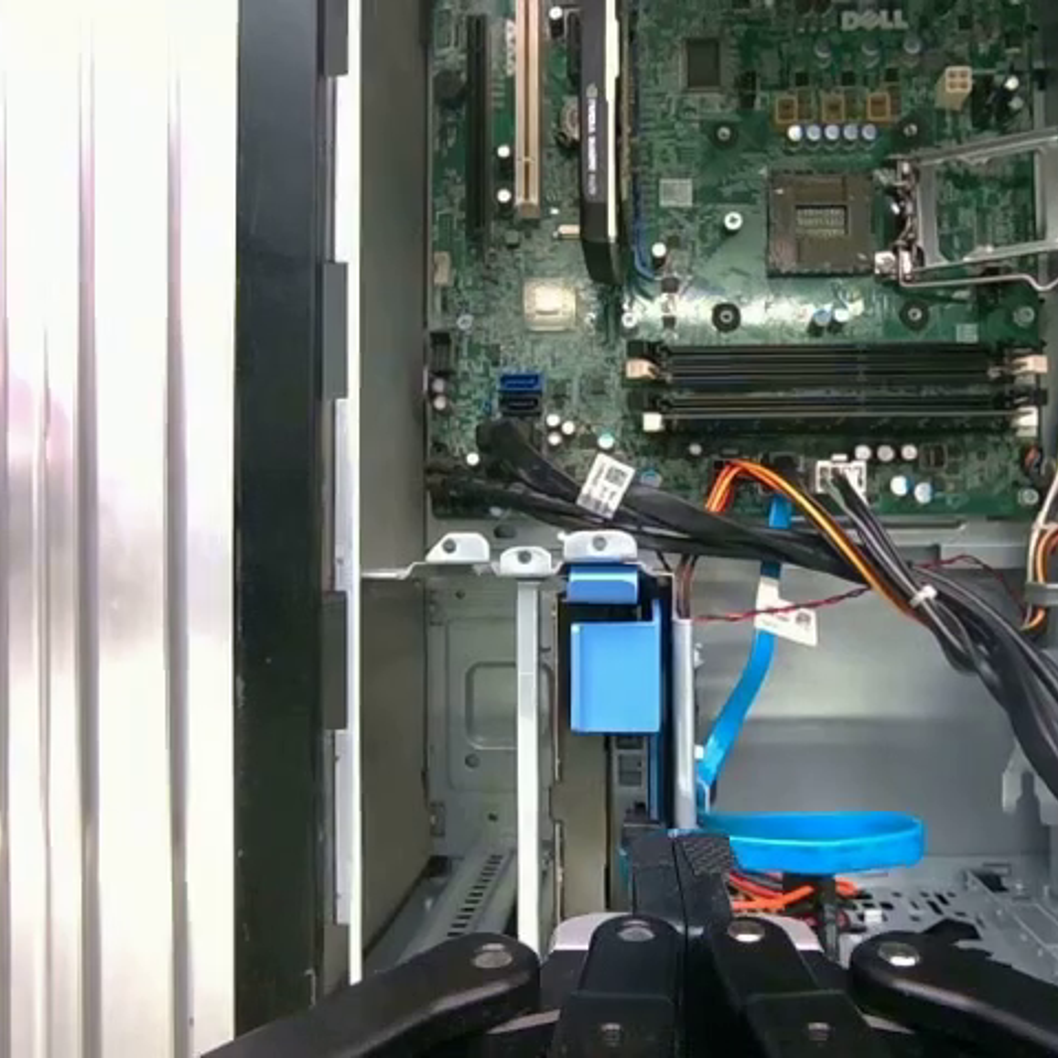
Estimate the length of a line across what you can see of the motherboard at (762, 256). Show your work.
True size ≈ 23.6 cm
Endpoints: (431, 253), (1033, 259)
Size in pixels = √((1033 - 431)² + (259 - 253)²) = 602 px
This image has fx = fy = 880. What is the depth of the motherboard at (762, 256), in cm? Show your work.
Depth = focal length × true size / size in pixels = 880 × 23.6 / 602 = 34.5 cm
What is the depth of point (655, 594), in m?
0.217
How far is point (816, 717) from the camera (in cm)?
36.1
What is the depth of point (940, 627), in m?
0.286
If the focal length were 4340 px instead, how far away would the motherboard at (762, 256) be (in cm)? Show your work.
Depth = focal length × true size / size in pixels = 4340 × 23.6 / 602 = 170.1 cm
